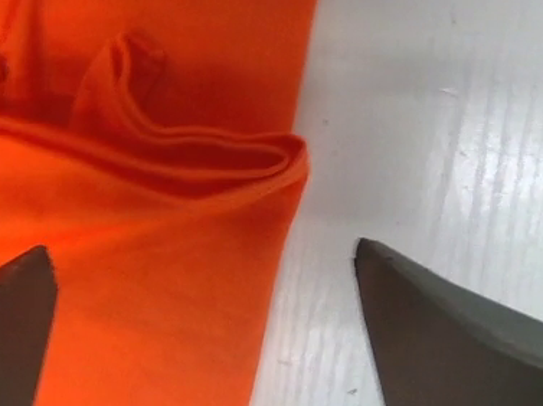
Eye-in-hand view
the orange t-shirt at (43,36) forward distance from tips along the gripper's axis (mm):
102
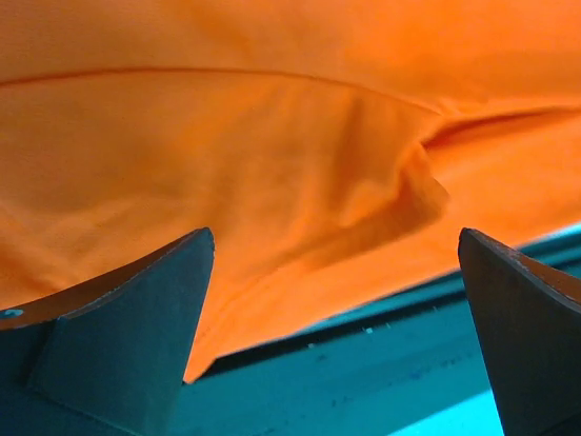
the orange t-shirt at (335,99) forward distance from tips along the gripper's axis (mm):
61
